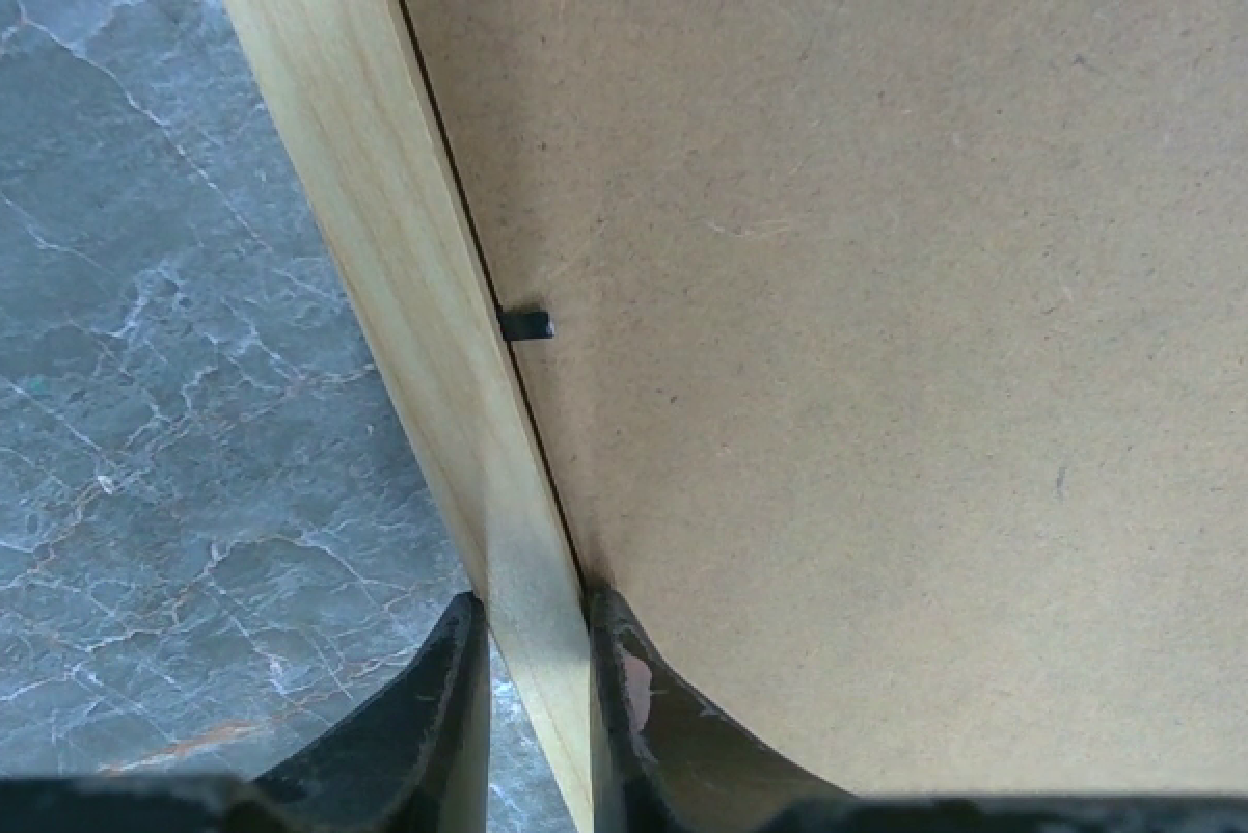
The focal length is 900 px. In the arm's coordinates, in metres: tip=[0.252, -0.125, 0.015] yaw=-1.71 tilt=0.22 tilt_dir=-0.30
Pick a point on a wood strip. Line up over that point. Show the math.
Wood strip: pixel (327, 46)
Where the gripper would land: (539, 583)
Gap right in the picture ≈ -0.022 m
Gap up in the picture ≈ 0.086 m
Picture right, in the arm's axes = (cos(yaw), sin(yaw)) = (cos(-1.71), sin(-1.71)) = (-0.139, -0.990)
Picture up, in the arm's axes = (-sin(yaw), cos(yaw)) = (0.990, -0.139)
Move = gap right · picture right + gap up · picture up = -0.022 · (-0.139, -0.990) + 0.086 · (0.990, -0.139) = (0.088, 0.010) m
New position = tip + move = (0.252, -0.125) + (0.088, 0.010) = (0.340, -0.115) m
Distance to move = √(0.088² + 0.010²) = 0.089 m
Lined up to begin with (within 0.02 m)? 0.089 ≥ 0.02, so no
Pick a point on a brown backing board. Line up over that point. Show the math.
Brown backing board: pixel (962, 258)
Where the gripper would land: (539, 583)
Gap right in the picture ≈ 0.057 m
Gap up in the picture ≈ 0.059 m
Picture right, in the arm's axes = (cos(yaw), sin(yaw)) = (cos(-1.71), sin(-1.71)) = (-0.139, -0.990)
Picture up, in the arm's axes = (-sin(yaw), cos(yaw)) = (0.990, -0.139)
Move = gap right · picture right + gap up · picture up = 0.057 · (-0.139, -0.990) + 0.059 · (0.990, -0.139) = (0.050, -0.065) m
New position = tip + move = (0.252, -0.125) + (0.050, -0.065) = (0.302, -0.190) m
Distance to move = √(0.050² + (-0.065)²) = 0.082 m
Lined up to begin with (within 0.02 m)? 0.082 ≥ 0.02, so no
